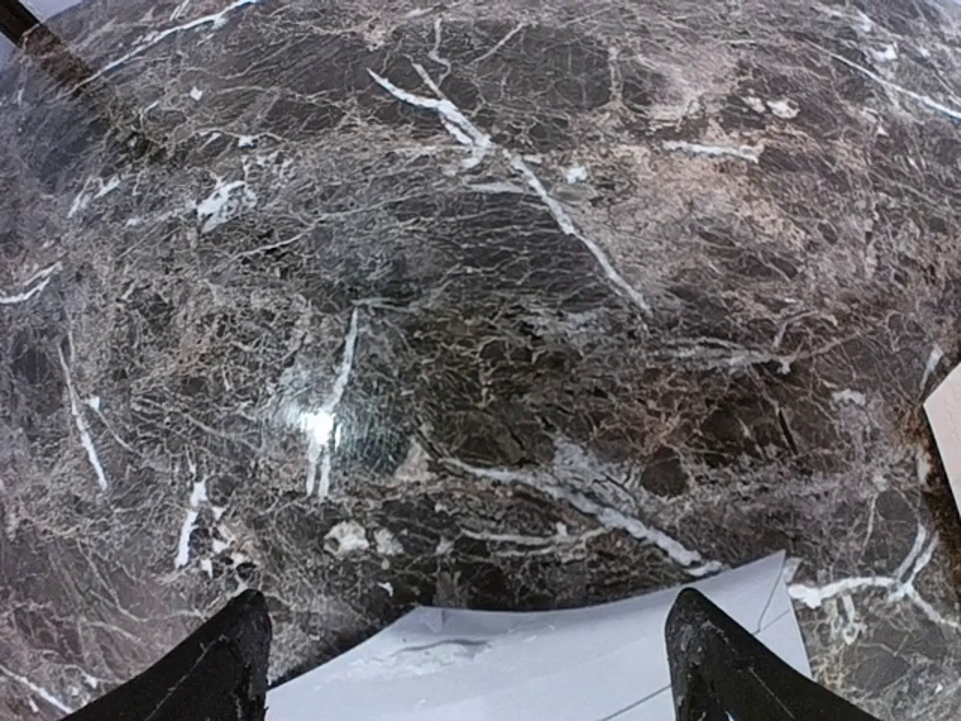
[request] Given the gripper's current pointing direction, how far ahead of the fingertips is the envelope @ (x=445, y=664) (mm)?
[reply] 34
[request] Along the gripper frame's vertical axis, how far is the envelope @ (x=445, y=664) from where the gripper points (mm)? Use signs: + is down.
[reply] 74
